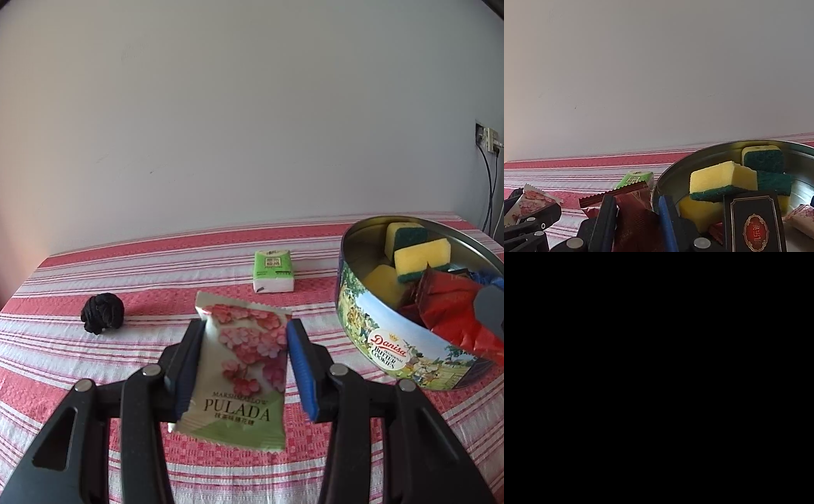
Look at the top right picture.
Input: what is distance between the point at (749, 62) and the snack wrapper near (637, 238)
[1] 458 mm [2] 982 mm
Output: 1
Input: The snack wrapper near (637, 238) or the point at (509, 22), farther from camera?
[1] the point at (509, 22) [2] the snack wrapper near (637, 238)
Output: 1
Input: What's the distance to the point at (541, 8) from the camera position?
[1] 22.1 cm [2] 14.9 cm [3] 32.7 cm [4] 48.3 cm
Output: 4
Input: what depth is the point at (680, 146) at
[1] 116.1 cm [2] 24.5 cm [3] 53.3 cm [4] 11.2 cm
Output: 3
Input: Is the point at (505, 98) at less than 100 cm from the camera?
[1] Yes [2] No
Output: 1
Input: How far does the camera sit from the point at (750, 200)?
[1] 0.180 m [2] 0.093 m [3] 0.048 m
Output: 1
